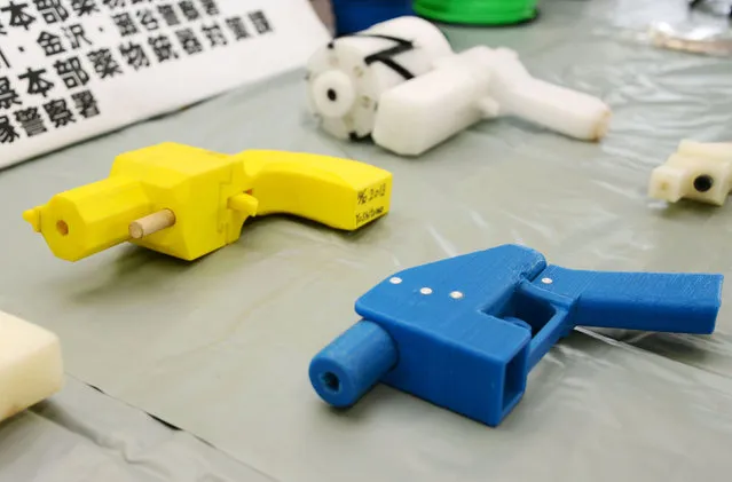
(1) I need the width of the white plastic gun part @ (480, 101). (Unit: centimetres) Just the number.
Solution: 5.2
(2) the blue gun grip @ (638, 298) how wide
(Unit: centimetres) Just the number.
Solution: 2.7
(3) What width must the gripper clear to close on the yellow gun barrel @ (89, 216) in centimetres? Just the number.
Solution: 3.5
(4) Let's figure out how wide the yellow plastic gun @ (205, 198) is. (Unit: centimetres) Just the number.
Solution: 5.5
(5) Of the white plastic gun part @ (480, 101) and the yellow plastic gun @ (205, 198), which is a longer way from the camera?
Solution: white plastic gun part
